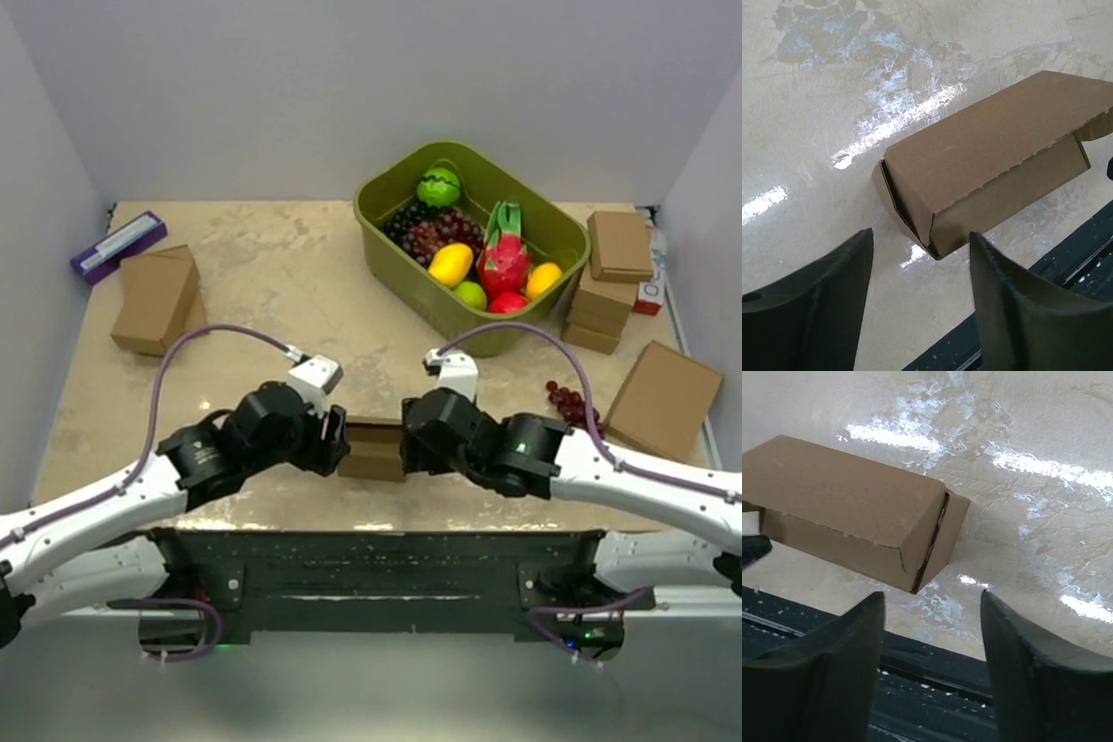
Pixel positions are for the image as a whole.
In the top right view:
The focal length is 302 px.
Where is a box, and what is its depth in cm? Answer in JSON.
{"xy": [994, 158], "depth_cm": 12.4}
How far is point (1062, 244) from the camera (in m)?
0.29
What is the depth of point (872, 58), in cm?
25.2
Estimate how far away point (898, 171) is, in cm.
13.6
